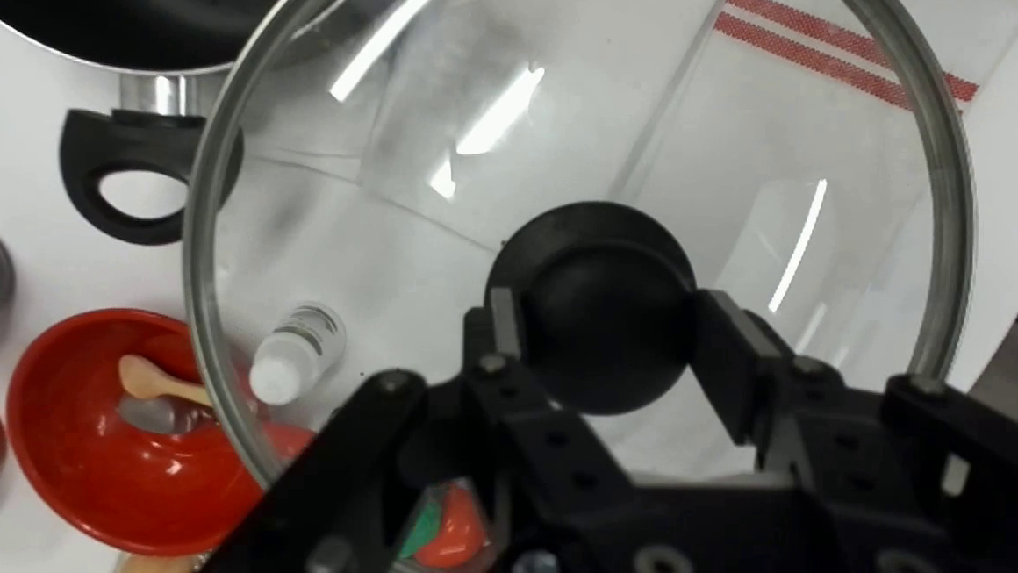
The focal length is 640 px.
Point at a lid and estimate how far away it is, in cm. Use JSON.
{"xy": [686, 80], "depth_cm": 35.5}
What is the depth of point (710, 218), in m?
0.373
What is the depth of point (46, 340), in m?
0.386
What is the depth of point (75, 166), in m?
0.284
